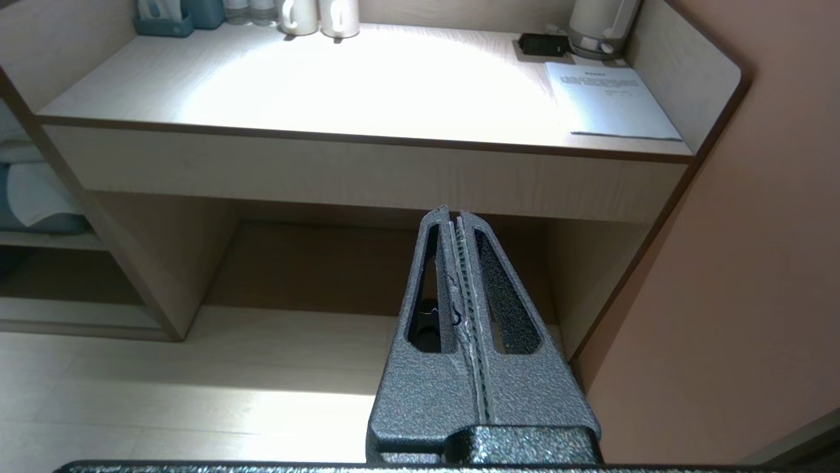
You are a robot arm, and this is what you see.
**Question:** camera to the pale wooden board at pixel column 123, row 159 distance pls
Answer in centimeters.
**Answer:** 77.8 cm.

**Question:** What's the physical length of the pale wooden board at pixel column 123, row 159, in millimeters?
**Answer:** 1117 mm.

